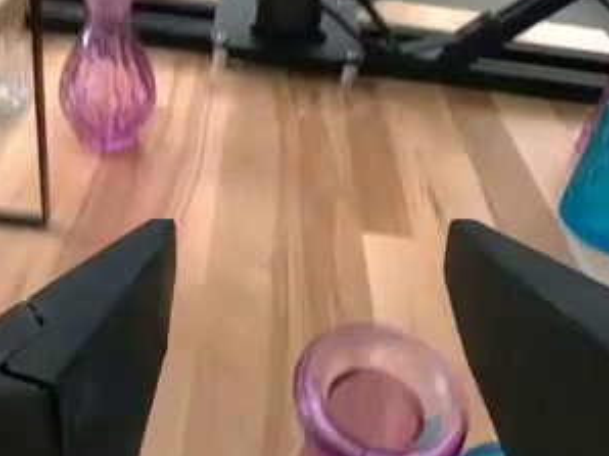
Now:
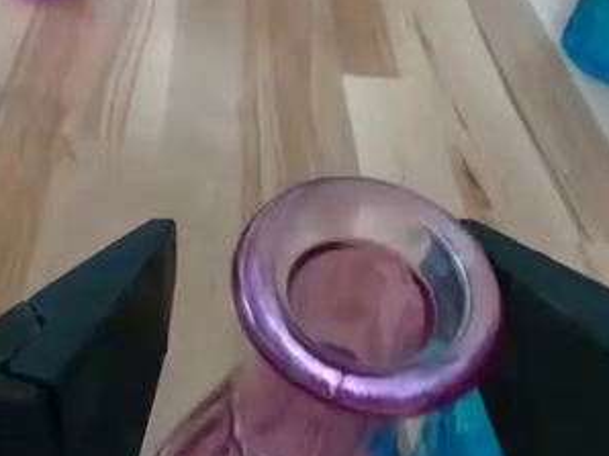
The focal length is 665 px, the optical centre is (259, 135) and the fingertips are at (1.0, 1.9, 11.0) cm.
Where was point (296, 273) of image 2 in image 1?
[332, 390]
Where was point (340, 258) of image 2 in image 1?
[361, 381]
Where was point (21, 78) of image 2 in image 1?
[85, 221]
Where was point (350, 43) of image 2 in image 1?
[370, 205]
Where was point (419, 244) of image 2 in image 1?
[418, 373]
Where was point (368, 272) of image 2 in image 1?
[381, 392]
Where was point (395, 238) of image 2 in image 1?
[401, 368]
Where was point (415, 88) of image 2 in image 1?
[427, 250]
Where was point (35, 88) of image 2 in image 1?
[97, 231]
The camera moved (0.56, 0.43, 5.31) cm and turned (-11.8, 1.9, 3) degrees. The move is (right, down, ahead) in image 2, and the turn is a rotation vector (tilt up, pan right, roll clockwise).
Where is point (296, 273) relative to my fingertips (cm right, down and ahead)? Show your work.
In image 1: (332, 390)
Lens distortion: small
With the camera's turn undone = (332, 390) rotated by (11.8, -1.9, -3) degrees = (315, 239)
Disparity in y = 239 - 273 = -34 px
Pixels from centre = 239 - 135 = 104 px
Depth = (focal length × move down - pixels from centre × move ahead) / disparity = (665 × 0.43 - 104 × 5.31) / (-34) = (285.95 - 552.24) / (-34) = -266.29 / (-34) = 7.8 cm
Right of the camera = (x - centre x) × depth / focal length = (296 - 259) × 7.8 / 665 = 0.4 cm
Down from the camera = (y - centre y) × depth / focal length = (273 - 135) × 7.8 / 665 = 1.6 cm
From the fingertips = (right, down, depth) - fingertips = (0.4, 1.6, 7.8) - (1.0, 1.9, 11.0) = (-0.6, -0.3, -3.2) cm
If I closed now, would that point be between the fingertips? maybe
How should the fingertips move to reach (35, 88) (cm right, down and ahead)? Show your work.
In image 1: (97, 231)
Lens distortion: small
With the camera's turn undone = (97, 231) rotated by (11.8, -1.9, -3) degrees = (77, 103)
Disparity in x = 77 - 35 = 42 px
Pixels from centre = 77 - 259 = -182 px
Depth = (focal length × move right - pixels from centre × move ahead) / disparity = (665 × 0.56 - (-182) × 5.31) / 42 = (372.4 - (-966.42)) / 42 = 1338.82 / 42 = 31.9 cm
Right of the camera = (x - centre x) × depth / focal length = (35 - 259) × 31.9 / 665 = -10.7 cm
Down from the camera = (y - centre y) × depth / focal length = (88 - 135) × 31.9 / 665 = -2.3 cm
From the fingertips = (right, down, depth) - fingertips = (-10.7, -2.3, 31.9) - (1.0, 1.9, 11.0) = (-11.7, -4.2, 20.9) cm
If I closed now, would that point be between the fingertips? no
